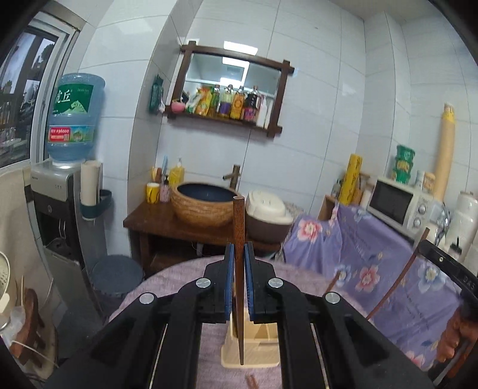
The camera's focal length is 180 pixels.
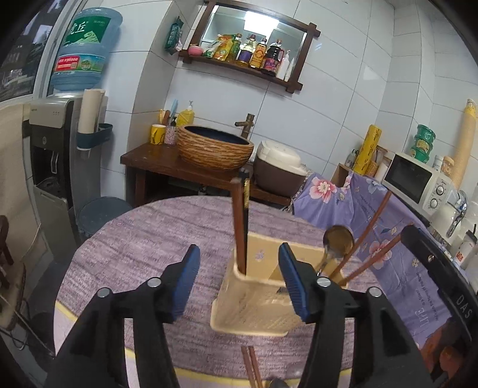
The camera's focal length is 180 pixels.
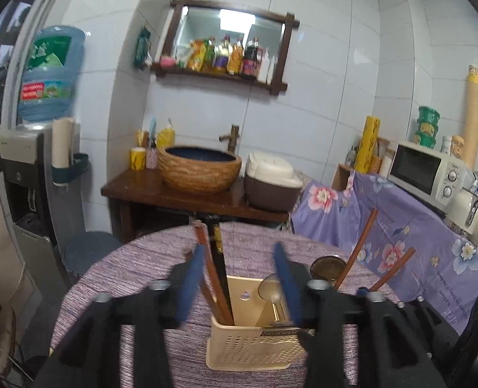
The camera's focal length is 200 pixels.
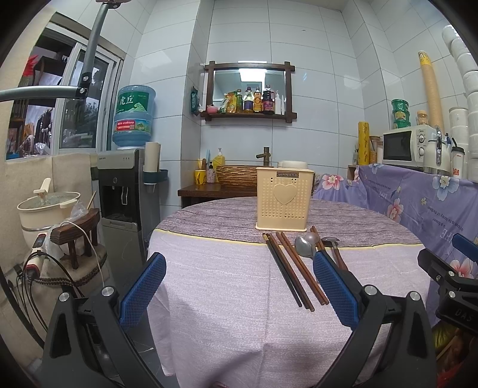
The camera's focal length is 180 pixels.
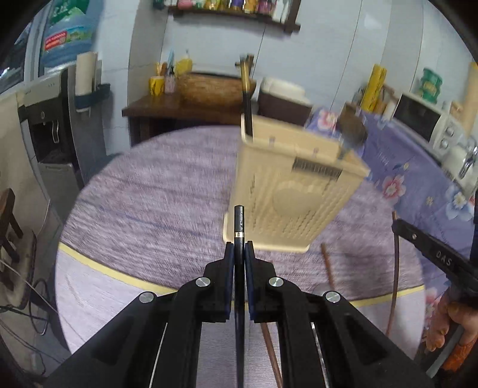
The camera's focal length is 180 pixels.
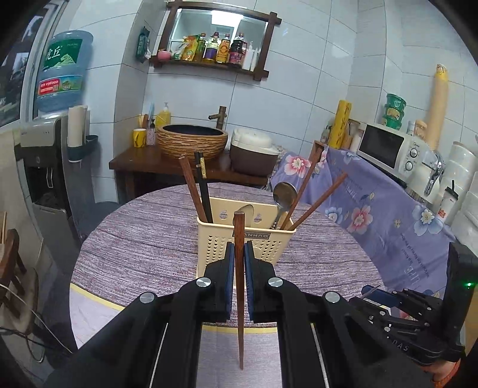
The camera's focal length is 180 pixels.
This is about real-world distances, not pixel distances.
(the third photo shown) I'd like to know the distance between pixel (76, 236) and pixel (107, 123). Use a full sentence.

The estimated distance from pixel (107, 123) to pixel (76, 236) is 54.2 cm.

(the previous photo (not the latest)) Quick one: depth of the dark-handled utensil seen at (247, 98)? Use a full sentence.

The z-distance from the camera to the dark-handled utensil seen at (247, 98) is 17.4 cm.

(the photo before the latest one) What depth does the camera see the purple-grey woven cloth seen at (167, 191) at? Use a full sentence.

As far as I can tell, the purple-grey woven cloth seen at (167, 191) is 29.7 cm from the camera.

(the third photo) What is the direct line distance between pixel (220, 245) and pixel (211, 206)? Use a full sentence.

distance from pixel (220, 245) to pixel (211, 206) is roughly 54.8 cm

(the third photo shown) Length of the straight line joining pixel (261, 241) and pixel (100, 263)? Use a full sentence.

From pixel (261, 241) to pixel (100, 263) it is 43.3 cm.

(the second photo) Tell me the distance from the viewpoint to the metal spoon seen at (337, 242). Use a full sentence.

Looking through the camera, the metal spoon seen at (337, 242) is about 20.5 cm away.

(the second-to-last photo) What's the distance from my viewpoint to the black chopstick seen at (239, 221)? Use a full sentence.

The depth at the black chopstick seen at (239, 221) is 12.8 cm.

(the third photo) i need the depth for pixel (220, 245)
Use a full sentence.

The distance between the lens and pixel (220, 245) is 20.4 cm.

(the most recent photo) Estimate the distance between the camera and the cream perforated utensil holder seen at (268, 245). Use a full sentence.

The estimated depth of the cream perforated utensil holder seen at (268, 245) from the camera is 26.3 cm.

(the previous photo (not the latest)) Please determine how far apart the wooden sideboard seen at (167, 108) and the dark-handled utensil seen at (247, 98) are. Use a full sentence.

The dark-handled utensil seen at (247, 98) lies at a distance from the wooden sideboard seen at (167, 108) of about 63.1 cm.

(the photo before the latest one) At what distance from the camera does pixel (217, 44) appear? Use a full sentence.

Seen from the camera, pixel (217, 44) lies at a depth of 77.8 cm.

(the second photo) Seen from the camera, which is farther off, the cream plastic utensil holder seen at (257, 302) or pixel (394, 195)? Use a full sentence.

Out of the cream plastic utensil holder seen at (257, 302) and pixel (394, 195), the one further from the camera is pixel (394, 195).

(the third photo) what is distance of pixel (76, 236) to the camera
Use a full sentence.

Relative to the camera, pixel (76, 236) sits at a depth of 69.9 cm.

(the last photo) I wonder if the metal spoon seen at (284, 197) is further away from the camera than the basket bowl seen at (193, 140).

nope

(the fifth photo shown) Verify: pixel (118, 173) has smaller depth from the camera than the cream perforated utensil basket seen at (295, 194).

nope

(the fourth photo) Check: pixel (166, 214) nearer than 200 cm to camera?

yep

